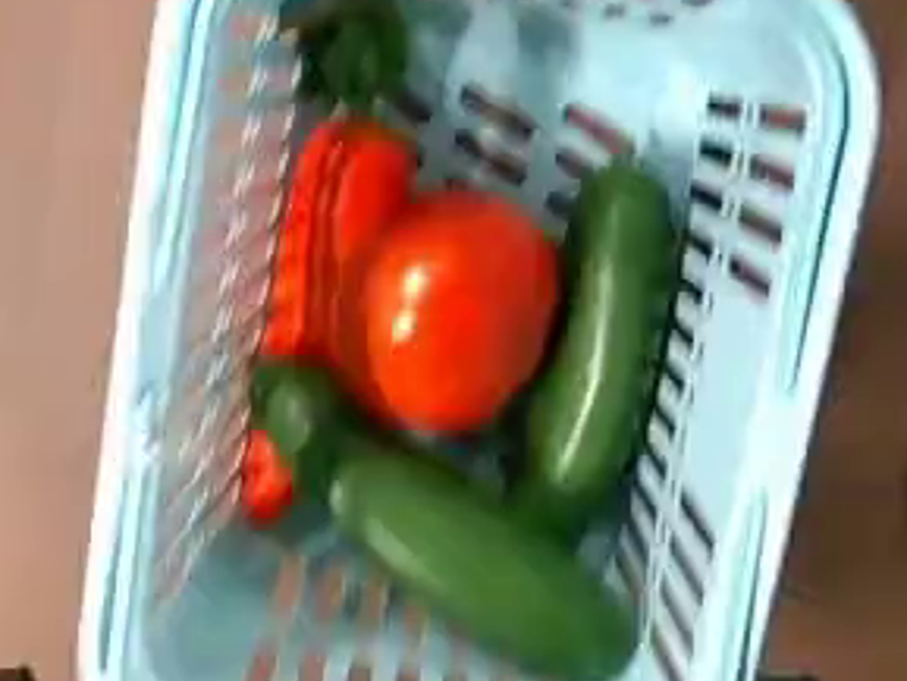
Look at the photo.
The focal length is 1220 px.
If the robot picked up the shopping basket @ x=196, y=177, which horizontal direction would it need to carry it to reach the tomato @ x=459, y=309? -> Right.
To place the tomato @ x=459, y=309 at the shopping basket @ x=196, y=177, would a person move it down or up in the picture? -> Up.
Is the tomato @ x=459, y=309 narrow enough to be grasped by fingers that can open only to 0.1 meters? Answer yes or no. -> Yes.
